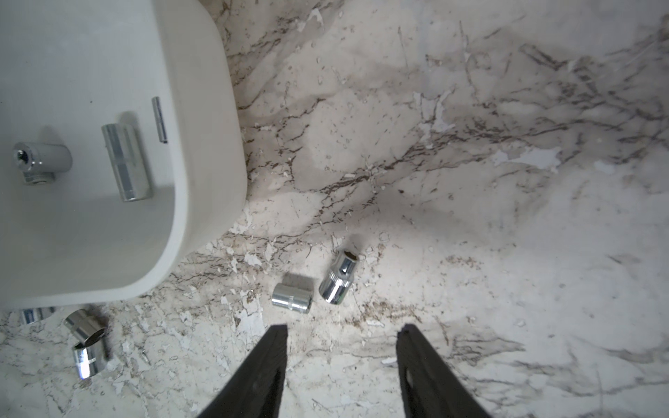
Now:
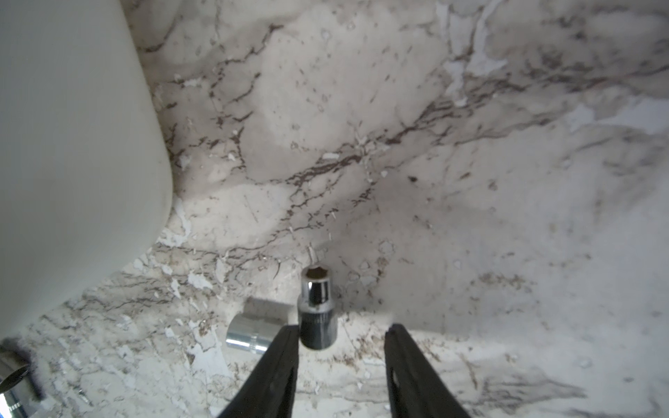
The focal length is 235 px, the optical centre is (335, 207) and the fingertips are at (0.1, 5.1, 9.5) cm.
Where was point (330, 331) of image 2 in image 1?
[345, 299]
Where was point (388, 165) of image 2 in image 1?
[386, 182]
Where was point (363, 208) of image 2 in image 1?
[369, 210]
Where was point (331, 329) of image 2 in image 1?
[345, 297]
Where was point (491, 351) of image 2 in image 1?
[456, 314]
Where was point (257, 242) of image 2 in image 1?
[297, 232]
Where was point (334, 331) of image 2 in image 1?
[347, 298]
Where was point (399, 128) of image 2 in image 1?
[392, 160]
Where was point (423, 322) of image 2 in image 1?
[409, 291]
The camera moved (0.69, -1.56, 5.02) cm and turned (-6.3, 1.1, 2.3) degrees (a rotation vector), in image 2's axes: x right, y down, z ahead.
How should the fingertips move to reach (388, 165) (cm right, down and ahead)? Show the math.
In image 1: (386, 182)
Lens distortion: small
Corrected for the turn = (386, 182) rotated by (6.3, -1.1, -2.3) degrees = (381, 154)
Shift in y = 154 - 165 = -11 px
Pixels from centre = 154 - 207 = -53 px
Depth = (focal length * move down - pixels from centre * move ahead) / shift = (235 * (-1.56) - (-53) * 5.02) / (-11) = (-366.6 - (-266.06)) / (-11) = -100.54 / (-11) = 9.1 cm
Right of the camera = (x - centre x) * depth / focal length = (388 - 335) * 9.1 / 235 = 2.1 cm
Down from the camera = (y - centre y) * depth / focal length = (165 - 207) * 9.1 / 235 = -1.6 cm
From the fingertips = (right, down, depth) - fingertips = (2.1, -1.6, 9.1) - (0.1, 5.1, 9.5) = (2.0, -6.7, -0.4) cm
Between the fingers? no
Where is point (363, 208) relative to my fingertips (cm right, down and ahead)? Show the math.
In image 1: (369, 210)
Lens distortion: small
Corrected for the turn = (369, 210) rotated by (6.3, -1.1, -2.3) degrees = (364, 183)
Shift in y = 183 - 208 = -25 px
Pixels from centre = 183 - 207 = -24 px
Depth = (focal length * move down - pixels from centre * move ahead) / shift = (235 * (-1.56) - (-24) * 5.02) / (-25) = (-366.6 - (-120.48)) / (-25) = -246.12 / (-25) = 9.8 cm
Right of the camera = (x - centre x) * depth / focal length = (363 - 335) * 9.8 / 235 = 1.2 cm
Down from the camera = (y - centre y) * depth / focal length = (208 - 207) * 9.8 / 235 = 0.0 cm
From the fingertips = (right, down, depth) - fingertips = (1.2, 0.0, 9.8) - (0.1, 5.1, 9.5) = (1.1, -5.1, 0.3) cm
Between the fingers? no
